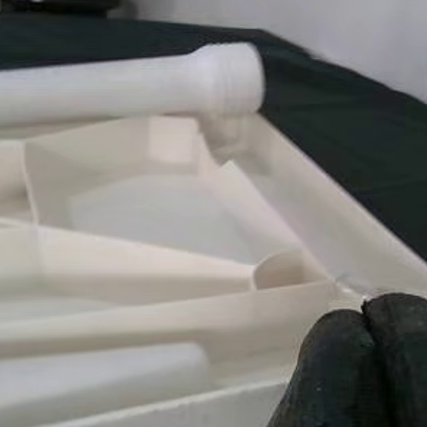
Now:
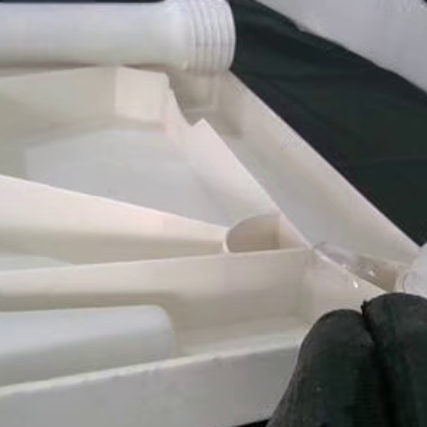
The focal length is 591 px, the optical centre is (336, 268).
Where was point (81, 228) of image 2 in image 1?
[126, 272]
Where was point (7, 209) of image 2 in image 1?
[60, 259]
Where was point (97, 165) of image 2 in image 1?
[134, 209]
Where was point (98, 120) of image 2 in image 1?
[132, 166]
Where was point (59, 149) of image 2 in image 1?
[99, 196]
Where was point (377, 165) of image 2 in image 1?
[395, 188]
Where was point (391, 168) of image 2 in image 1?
[409, 190]
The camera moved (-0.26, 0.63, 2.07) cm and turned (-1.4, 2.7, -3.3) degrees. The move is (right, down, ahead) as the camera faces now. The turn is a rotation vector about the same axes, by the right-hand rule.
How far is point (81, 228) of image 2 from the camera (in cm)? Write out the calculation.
In image 1: (126, 272)
Lens distortion: small
Corrected for the turn = (126, 272) rotated by (1.4, -2.7, 3.3) degrees = (95, 244)
Disparity in y = 244 − 228 = 16 px
Pixels from centre = 244 − 268 = -24 px
Depth = (focal length × move down − pixels from centre × move ahead) ÷ disparity = (591 × 0.63 − (-24) × 2.07) ÷ 16 = (372.33 − (-49.68)) ÷ 16 = 422.01 ÷ 16 = 26.4 cm
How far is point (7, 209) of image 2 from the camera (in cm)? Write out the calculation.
In image 1: (60, 259)
Lens distortion: small
Corrected for the turn = (60, 259) rotated by (1.4, -2.7, 3.3) degrees = (26, 227)
Disparity in x = 26 − 7 = 19 px
Pixels from centre = 26 − 336 = -310 px
Depth = (focal length × move right − pixels from centre × move ahead) ÷ disparity = (591 × (-0.26) − (-310) × 2.07) ÷ 19 = (-153.66 − (-641.7)) ÷ 19 = 488.04 ÷ 19 = 25.7 cm
